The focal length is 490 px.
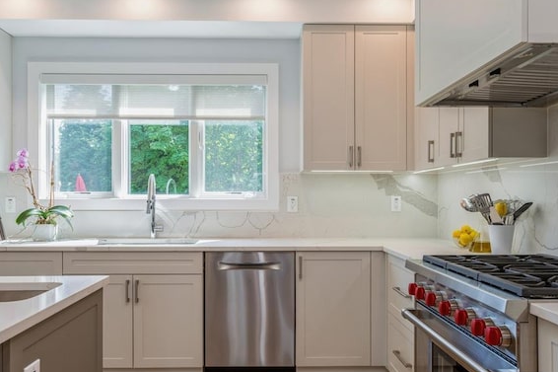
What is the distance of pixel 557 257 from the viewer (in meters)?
2.22

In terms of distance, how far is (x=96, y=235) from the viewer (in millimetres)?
3594

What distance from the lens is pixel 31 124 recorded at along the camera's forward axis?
3572 mm

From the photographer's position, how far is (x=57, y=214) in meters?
3.34

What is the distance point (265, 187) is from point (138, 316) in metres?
1.30

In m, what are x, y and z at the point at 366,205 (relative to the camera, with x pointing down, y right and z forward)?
(0.15, 0.65, 3.67)

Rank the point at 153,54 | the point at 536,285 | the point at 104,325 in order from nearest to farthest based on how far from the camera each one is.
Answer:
1. the point at 536,285
2. the point at 104,325
3. the point at 153,54

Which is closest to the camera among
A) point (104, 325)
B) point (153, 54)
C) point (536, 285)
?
point (536, 285)

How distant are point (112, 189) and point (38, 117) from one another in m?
0.75

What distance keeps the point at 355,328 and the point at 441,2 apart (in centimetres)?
198

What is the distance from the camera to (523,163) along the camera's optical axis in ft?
8.30

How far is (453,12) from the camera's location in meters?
1.83

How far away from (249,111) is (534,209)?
80.8 inches

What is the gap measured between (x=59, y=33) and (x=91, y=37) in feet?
0.70

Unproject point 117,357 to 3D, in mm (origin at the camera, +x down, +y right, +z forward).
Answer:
(1069, -1005, 3017)

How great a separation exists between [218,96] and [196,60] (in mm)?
302

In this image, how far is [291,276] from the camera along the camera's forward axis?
3.08m

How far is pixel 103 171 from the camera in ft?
12.1

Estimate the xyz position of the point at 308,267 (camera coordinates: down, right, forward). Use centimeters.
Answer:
(51, 18, 308)

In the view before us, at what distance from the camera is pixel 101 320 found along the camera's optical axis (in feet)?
6.02

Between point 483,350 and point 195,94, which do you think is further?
point 195,94

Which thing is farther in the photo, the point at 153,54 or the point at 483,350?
the point at 153,54

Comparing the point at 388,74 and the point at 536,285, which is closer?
the point at 536,285
